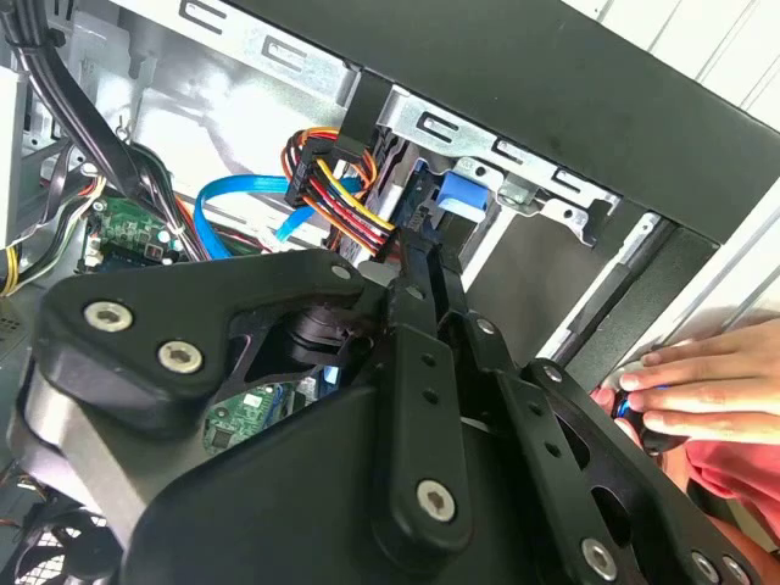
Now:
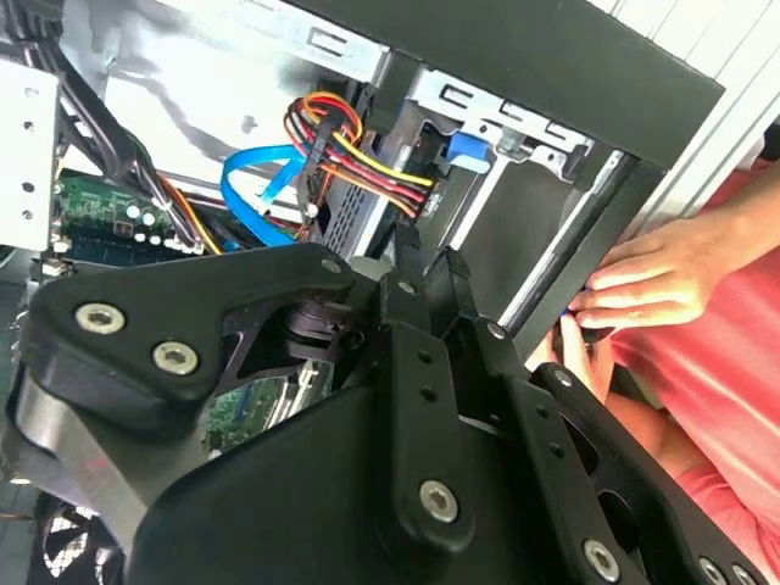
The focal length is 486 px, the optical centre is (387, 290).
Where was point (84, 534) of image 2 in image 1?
[62, 556]
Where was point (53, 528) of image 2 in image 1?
[39, 542]
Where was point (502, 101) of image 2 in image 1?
[495, 138]
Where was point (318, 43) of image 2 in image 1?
[275, 54]
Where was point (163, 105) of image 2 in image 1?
[213, 140]
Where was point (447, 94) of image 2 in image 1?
[427, 124]
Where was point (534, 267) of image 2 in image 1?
[545, 344]
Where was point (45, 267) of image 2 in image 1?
hidden
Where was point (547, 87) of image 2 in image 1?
[550, 124]
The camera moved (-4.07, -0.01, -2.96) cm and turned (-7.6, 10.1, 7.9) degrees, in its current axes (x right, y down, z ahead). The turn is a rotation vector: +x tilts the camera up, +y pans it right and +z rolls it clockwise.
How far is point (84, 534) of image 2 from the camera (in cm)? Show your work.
Same point in image 1: (62, 556)
Lens distortion: small
Corrected for the turn = (62, 556) rotated by (7.6, -10.1, -7.9) degrees = (-8, 556)
Parallax in x = -8 - 84 = -92 px
Pixels from centre = -8 - 387 = -395 px
Depth = (focal length · move right - pixels from centre · move ahead) / parallax = (486 · (-4.07) - (-395) · (-2.96)) / (-92) = (-1978.02 - 1169.2) / (-92) = -3147.22 / (-92) = 34.2 cm
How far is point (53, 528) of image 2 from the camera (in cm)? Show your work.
Same point in image 1: (39, 542)
Lens distortion: small
Corrected for the turn = (39, 542) rotated by (7.6, -10.1, -7.9) degrees = (-39, 549)
Parallax in x = -39 - 53 = -92 px
Pixels from centre = -39 - 387 = -426 px
Depth = (focal length · move right - pixels from centre · move ahead) / parallax = (486 · (-4.07) - (-426) · (-2.96)) / (-92) = (-1978.02 - 1260.96) / (-92) = -3238.98 / (-92) = 35.2 cm
